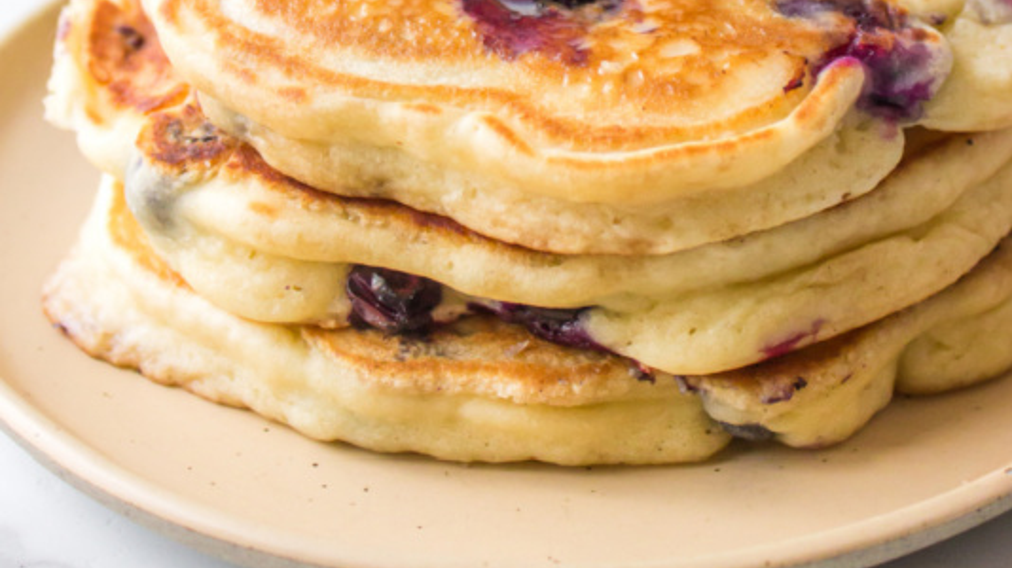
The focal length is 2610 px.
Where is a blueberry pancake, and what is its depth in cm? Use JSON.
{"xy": [522, 370], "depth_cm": 32.9}
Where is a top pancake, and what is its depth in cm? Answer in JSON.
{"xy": [582, 14], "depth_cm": 34.0}
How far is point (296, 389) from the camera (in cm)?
33.1
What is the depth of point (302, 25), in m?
0.337
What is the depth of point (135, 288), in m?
0.342
